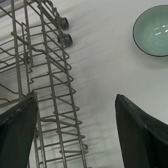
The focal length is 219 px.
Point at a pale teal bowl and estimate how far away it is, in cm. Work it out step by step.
Position in the image: (163, 31)
Opposite edges: (162, 5), (162, 56)
Span in the image = 56 − 5 = 51 px
True span ≈ 10.5 cm
Distance = focal length × true span / span in the image = 219 × 10.5 / 51 = 45.1 cm
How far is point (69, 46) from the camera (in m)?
0.551
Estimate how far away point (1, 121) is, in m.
0.098
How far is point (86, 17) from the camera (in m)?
0.563
